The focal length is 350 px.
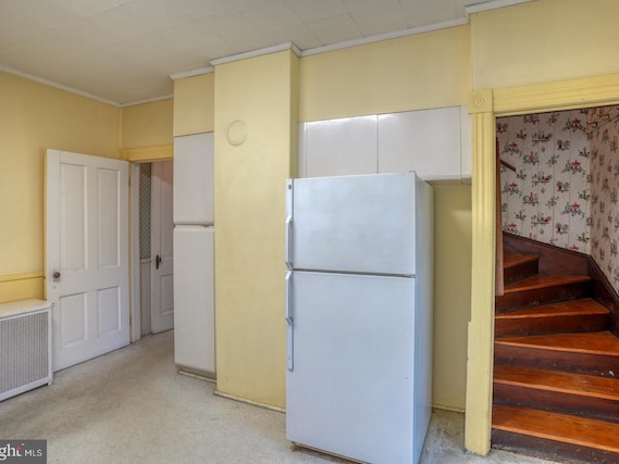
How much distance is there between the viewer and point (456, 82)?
2187 mm

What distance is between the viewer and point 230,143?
9.02 feet

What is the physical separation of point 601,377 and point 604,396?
287 mm

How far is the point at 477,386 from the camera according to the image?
2.00 m

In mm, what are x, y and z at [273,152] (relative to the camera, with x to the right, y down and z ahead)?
(-261, -585, 2589)

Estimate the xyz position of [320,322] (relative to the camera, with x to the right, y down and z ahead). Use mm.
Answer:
(64, 516, 2003)

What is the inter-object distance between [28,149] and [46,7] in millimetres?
1528

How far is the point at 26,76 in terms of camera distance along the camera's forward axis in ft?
10.2

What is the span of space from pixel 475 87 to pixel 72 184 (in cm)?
348

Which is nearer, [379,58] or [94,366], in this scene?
[379,58]

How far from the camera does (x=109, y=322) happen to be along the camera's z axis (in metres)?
3.72

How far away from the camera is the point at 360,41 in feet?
7.98

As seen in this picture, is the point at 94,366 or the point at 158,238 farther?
the point at 158,238

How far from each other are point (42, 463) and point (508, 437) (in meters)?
2.70

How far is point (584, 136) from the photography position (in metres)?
3.25

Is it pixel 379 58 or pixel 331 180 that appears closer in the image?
pixel 331 180

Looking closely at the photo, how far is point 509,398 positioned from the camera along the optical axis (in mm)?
2287

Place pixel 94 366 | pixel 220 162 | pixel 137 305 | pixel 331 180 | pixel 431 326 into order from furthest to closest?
pixel 137 305, pixel 94 366, pixel 220 162, pixel 431 326, pixel 331 180

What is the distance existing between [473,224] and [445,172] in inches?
16.1

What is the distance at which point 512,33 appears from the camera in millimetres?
1922

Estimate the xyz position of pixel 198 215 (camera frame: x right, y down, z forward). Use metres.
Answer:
(-0.96, -0.14, 3.08)

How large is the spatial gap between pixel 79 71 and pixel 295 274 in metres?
2.65

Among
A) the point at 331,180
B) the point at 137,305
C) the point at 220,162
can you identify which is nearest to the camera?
the point at 331,180
